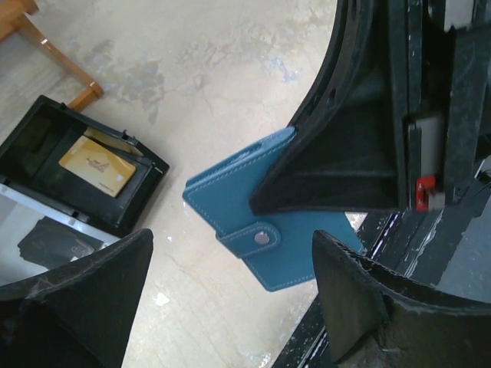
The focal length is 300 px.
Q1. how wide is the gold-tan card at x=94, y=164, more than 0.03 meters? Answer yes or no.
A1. yes

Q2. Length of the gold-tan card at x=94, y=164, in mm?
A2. 99

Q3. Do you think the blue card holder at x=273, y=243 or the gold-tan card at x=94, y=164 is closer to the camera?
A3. blue card holder

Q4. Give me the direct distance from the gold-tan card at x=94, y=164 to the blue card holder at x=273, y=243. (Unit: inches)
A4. 13.9

